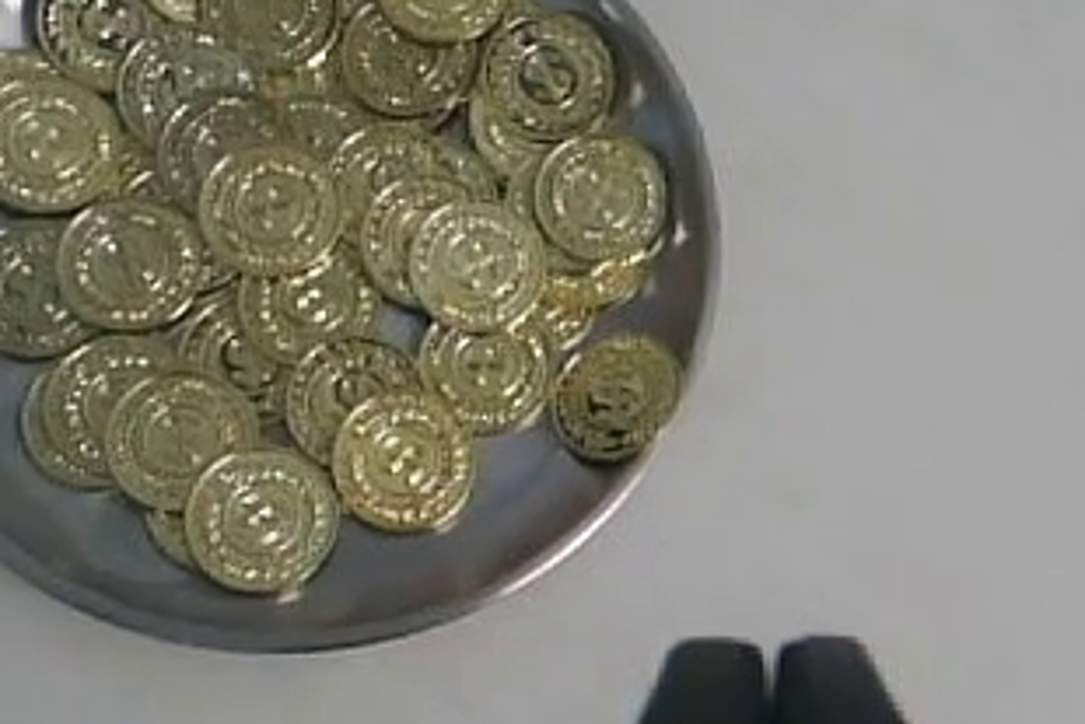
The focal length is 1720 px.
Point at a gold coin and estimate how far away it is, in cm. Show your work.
Location: (617, 389)
Edges: (567, 445), (664, 348)
Span in pixels = sqrt((664 - 567)^2 + (445 - 348)^2) = 137 px
Actual span ≈ 3.4 cm
Distance from the camera = focal length * actual span / span in pixels = 1720 * 3.4 / 137 = 42.7 cm
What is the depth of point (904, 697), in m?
0.429
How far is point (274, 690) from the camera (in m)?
0.402
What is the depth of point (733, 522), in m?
0.434
